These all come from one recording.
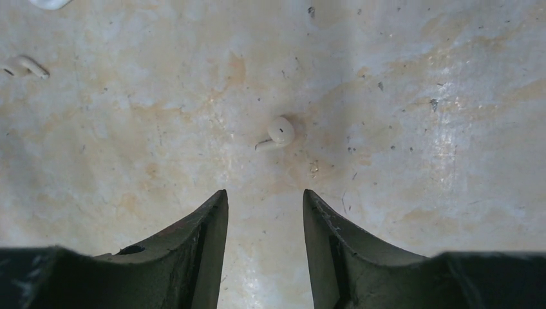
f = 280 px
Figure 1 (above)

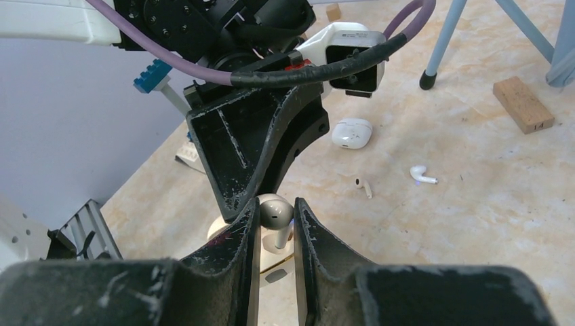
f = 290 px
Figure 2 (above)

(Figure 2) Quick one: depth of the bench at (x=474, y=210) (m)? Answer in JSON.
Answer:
{"answer_m": 0.292}
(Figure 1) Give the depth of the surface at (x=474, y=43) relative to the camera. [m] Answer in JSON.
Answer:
{"answer_m": 0.137}
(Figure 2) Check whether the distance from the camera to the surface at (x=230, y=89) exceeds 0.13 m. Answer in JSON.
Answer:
{"answer": true}
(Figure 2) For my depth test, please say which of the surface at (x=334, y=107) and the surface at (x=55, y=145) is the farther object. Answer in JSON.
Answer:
{"answer": "surface at (x=55, y=145)"}
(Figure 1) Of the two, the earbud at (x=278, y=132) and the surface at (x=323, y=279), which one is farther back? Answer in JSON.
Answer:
{"answer": "earbud at (x=278, y=132)"}
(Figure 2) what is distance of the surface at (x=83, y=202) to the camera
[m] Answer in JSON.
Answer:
{"answer_m": 0.670}
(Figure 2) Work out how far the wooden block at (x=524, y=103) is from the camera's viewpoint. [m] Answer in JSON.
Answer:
{"answer_m": 0.318}
